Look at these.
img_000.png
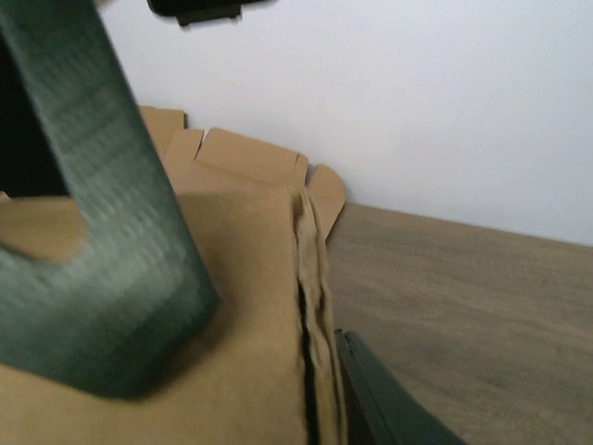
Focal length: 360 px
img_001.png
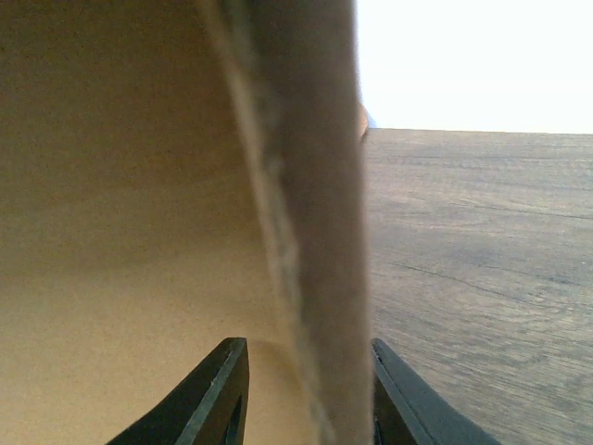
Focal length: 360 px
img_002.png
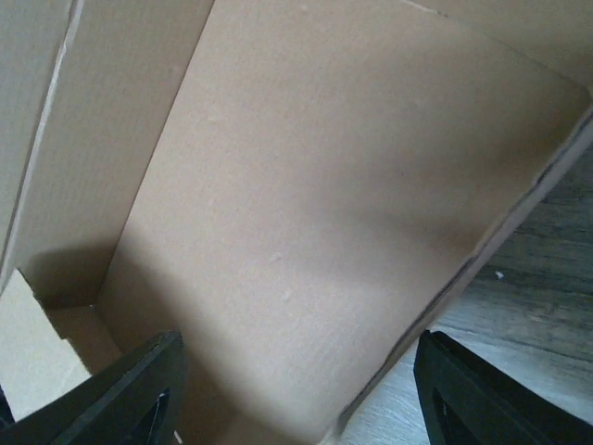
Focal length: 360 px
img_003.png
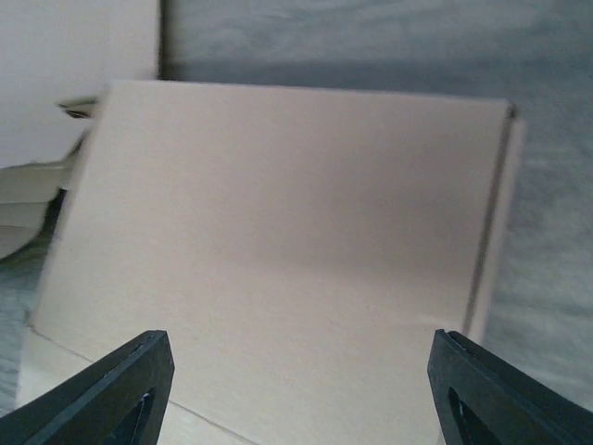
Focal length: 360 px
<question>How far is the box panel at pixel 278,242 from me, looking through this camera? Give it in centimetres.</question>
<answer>About 18.5 cm</answer>
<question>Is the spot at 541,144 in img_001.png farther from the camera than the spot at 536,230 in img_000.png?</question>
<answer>No</answer>
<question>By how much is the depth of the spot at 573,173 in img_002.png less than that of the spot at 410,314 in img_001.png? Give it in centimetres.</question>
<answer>9.5 cm</answer>
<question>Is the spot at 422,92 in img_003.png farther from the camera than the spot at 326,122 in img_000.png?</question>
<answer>No</answer>
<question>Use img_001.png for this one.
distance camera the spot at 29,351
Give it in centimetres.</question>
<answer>About 11.8 cm</answer>
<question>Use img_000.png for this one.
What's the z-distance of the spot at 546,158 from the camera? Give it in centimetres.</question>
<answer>About 41.2 cm</answer>
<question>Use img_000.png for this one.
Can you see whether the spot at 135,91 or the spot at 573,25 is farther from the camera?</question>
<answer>The spot at 135,91</answer>
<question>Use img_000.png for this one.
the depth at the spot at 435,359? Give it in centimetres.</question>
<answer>About 26.2 cm</answer>
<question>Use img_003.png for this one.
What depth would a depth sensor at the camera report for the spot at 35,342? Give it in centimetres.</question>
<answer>About 23.4 cm</answer>
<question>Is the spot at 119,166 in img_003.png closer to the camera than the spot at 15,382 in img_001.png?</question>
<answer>No</answer>
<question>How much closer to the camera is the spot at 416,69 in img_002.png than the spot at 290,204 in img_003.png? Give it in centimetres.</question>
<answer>5.3 cm</answer>
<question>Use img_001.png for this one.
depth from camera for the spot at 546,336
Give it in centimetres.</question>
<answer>About 18.0 cm</answer>
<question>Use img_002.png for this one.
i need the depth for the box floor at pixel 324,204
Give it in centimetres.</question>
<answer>About 15.7 cm</answer>
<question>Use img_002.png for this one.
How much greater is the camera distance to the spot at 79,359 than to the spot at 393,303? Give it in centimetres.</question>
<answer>About 3.9 cm</answer>
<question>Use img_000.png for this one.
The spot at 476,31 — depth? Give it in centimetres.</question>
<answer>About 39.0 cm</answer>
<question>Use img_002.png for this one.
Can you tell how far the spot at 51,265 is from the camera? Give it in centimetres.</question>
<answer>About 21.9 cm</answer>
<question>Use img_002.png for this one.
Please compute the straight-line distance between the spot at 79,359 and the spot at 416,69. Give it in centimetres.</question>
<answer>About 20.4 cm</answer>
